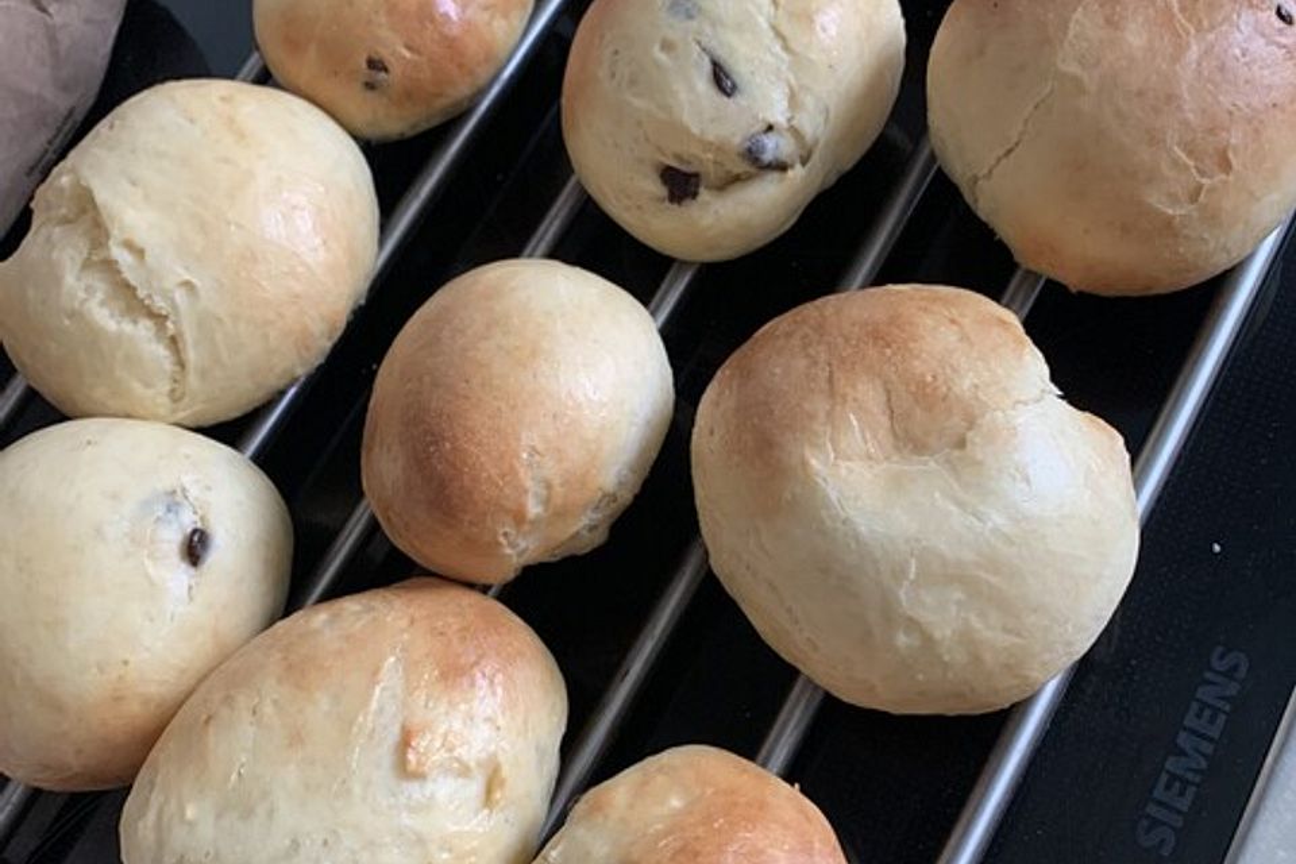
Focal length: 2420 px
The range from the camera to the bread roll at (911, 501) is 45 cm.
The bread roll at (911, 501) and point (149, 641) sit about 15 cm from each other.
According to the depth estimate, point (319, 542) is 53 cm from the camera.
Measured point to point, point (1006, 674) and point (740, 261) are 12 cm apart.
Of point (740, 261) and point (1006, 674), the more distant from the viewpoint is point (740, 261).
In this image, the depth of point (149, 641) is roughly 48 cm.
